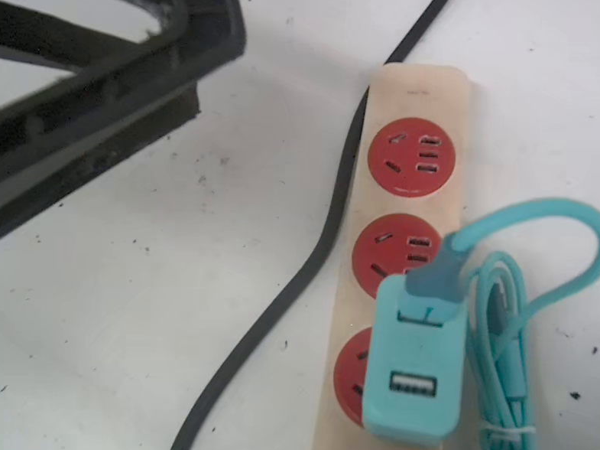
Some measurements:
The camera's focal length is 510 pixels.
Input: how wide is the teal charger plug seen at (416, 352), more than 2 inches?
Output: no
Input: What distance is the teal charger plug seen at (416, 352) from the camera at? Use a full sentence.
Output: From where the picture was taken, the teal charger plug seen at (416, 352) is about 6 inches away.
